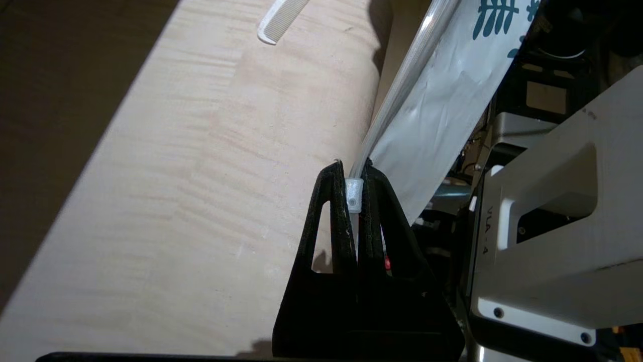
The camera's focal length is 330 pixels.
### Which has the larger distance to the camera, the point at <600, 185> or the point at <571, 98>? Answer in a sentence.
My answer is the point at <571, 98>.

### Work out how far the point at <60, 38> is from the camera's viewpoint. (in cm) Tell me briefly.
29.7 centimetres.

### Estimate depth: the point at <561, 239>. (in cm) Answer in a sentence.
It's roughly 26.2 centimetres from the lens.

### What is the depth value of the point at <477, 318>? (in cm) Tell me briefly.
Maybe 38.2 centimetres.

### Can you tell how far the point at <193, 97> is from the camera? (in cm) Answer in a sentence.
That's 28.5 centimetres.

